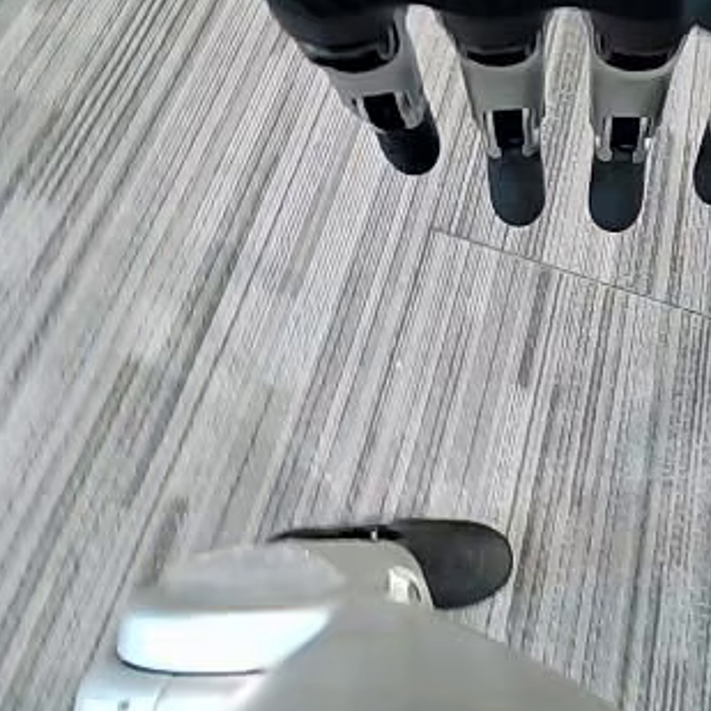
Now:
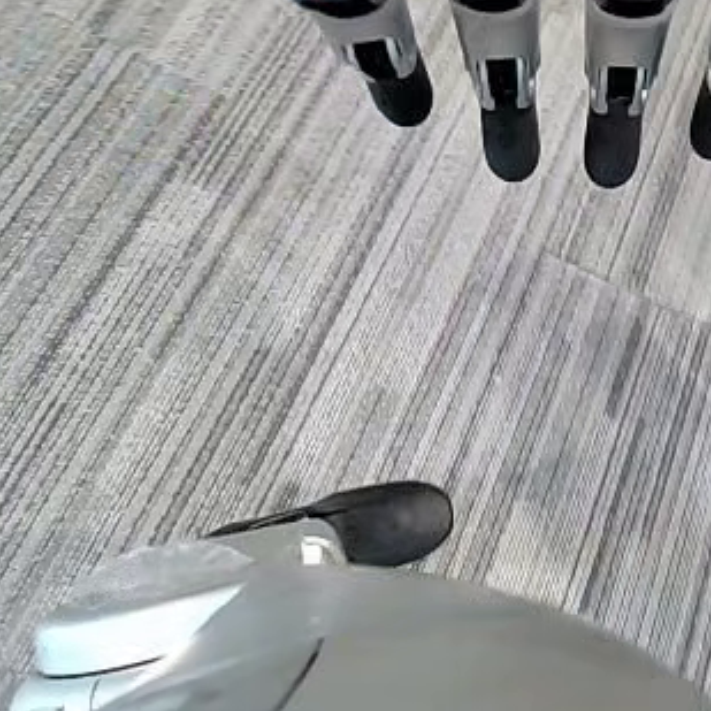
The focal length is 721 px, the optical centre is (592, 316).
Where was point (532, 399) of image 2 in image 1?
[438, 379]
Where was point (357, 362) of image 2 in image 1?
[241, 363]
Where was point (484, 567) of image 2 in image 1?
hidden
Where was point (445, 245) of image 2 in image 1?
[324, 234]
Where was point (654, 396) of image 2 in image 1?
[566, 361]
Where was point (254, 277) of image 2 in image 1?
[116, 289]
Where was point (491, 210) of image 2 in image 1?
[370, 194]
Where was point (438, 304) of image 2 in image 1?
[324, 295]
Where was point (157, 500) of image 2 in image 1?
[28, 537]
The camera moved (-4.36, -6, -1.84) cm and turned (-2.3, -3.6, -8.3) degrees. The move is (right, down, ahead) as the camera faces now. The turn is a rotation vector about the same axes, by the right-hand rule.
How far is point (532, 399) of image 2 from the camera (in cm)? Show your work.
Same point in image 1: (438, 379)
Lens distortion: small
Without the rotation = (438, 379) rotated by (2.3, 3.6, 8.3) degrees = (480, 330)
Disparity in y = 330 - 399 = -69 px
Pixels from centre = 330 - 316 = 14 px
Depth = (focal length · move down - pixels from centre · move ahead) / disparity = (721 · (-6) - 14 · (-1.84)) / (-69) = (-4326 - (-25.76)) / (-69) = -4300.24 / (-69) = 62.3 cm
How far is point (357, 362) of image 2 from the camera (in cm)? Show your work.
Same point in image 1: (241, 363)
Lens distortion: small
Without the rotation = (241, 363) rotated by (2.3, 3.6, 8.3) degrees = (295, 287)
Disparity in y = 287 - 362 = -75 px
Pixels from centre = 287 - 316 = -29 px
Depth = (focal length · move down - pixels from centre · move ahead) / disparity = (721 · (-6) - (-29) · (-1.84)) / (-75) = (-4326 - 53.36) / (-75) = -4379.36 / (-75) = 58.4 cm
